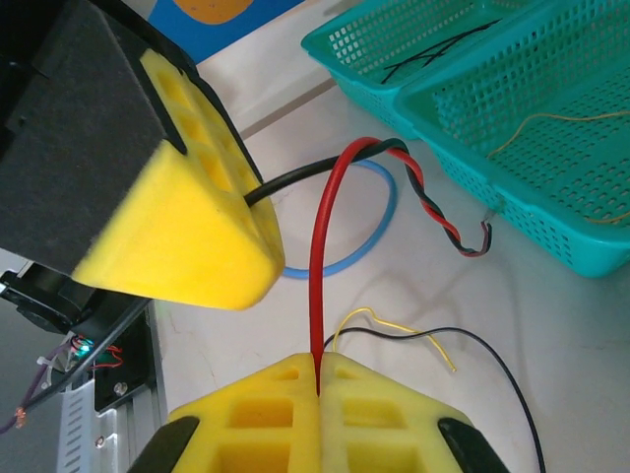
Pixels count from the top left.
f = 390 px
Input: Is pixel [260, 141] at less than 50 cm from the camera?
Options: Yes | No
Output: No
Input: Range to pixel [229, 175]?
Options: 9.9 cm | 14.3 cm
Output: 9.9 cm
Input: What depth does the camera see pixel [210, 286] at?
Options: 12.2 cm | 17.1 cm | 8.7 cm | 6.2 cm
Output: 8.7 cm
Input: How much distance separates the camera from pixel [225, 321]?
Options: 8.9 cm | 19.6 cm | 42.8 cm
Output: 42.8 cm
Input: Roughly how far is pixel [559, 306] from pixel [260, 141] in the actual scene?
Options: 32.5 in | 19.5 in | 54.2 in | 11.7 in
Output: 19.5 in
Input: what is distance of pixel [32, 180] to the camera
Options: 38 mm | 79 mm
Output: 79 mm
